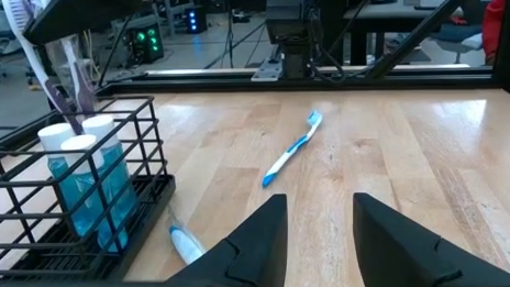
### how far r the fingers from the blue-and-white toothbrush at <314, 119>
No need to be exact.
16 inches

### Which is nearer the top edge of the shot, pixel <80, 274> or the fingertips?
the fingertips

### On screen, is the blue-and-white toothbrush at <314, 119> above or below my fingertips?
above

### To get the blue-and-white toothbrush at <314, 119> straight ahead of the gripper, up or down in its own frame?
down

